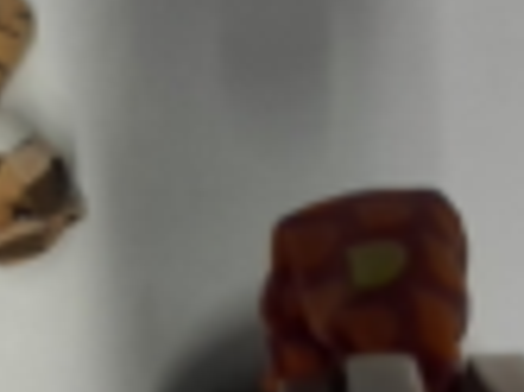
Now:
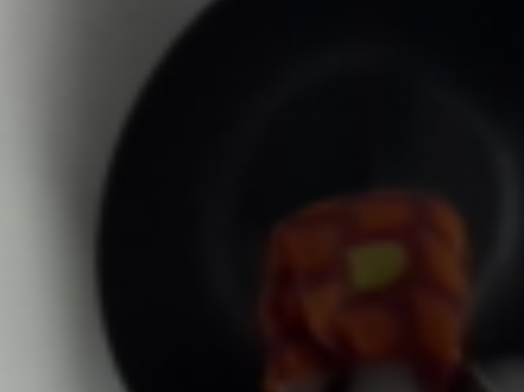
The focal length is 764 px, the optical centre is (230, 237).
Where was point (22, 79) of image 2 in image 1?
out of view
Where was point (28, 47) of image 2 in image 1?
out of view
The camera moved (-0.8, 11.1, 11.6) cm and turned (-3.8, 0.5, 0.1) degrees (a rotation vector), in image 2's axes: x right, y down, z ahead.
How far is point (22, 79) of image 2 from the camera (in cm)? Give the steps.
Same point in image 1: out of view, so can't triangulate
Depth by eye ~ 24.1 cm
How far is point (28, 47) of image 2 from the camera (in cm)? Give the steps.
Same point in image 1: out of view, so can't triangulate
Depth by eye ~ 23.9 cm
